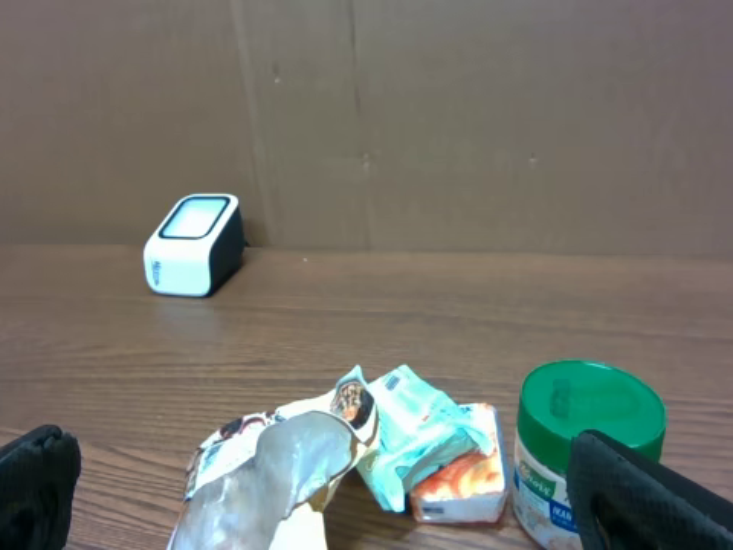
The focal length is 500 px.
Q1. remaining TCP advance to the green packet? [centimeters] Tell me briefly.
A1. Roughly 14.3 cm.

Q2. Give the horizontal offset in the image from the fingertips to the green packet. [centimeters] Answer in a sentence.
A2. My estimate is 5.4 cm right.

